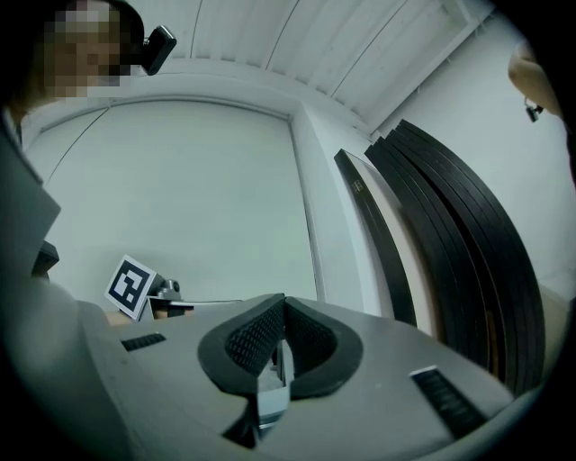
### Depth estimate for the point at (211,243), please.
About 0.444 metres

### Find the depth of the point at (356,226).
About 0.470 metres

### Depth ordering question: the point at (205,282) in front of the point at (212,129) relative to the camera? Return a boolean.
True

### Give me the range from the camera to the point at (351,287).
About 0.415 metres

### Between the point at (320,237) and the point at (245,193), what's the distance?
About 0.389 metres

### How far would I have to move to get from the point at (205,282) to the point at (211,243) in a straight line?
About 0.133 metres

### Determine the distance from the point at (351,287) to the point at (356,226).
About 0.220 metres

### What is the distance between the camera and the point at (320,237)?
About 0.593 metres

